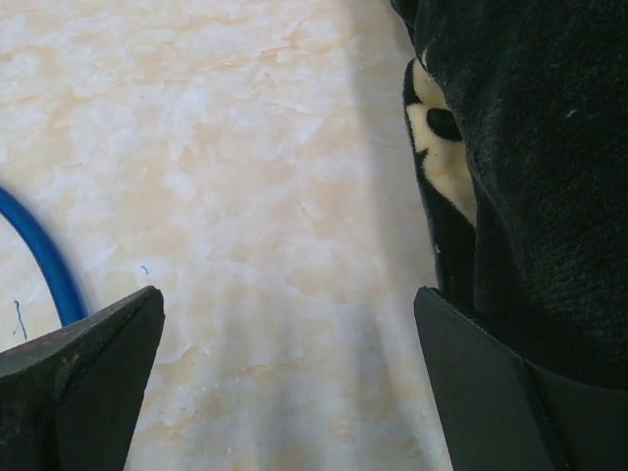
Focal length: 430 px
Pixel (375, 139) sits 0.268 metres from the camera.
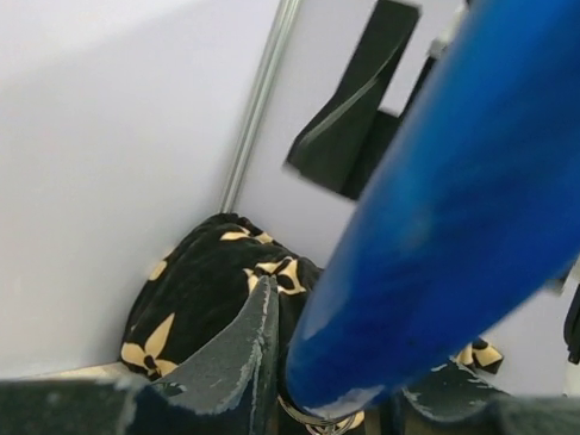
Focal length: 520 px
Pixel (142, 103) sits 0.914 metres from the camera.
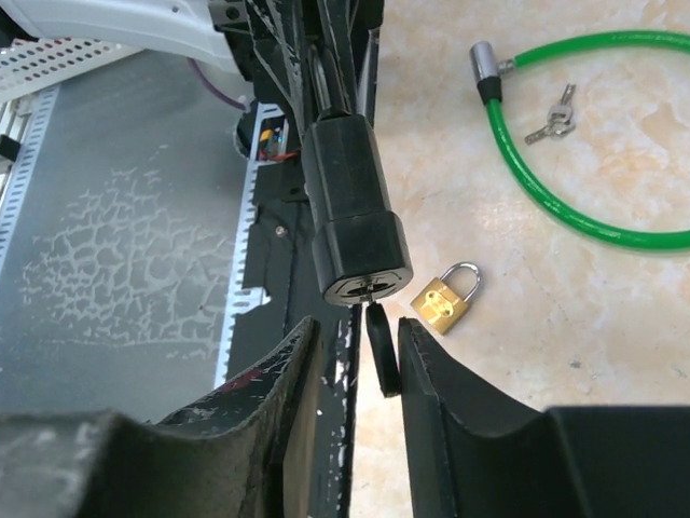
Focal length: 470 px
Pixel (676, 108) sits 0.346 metres from the camera.
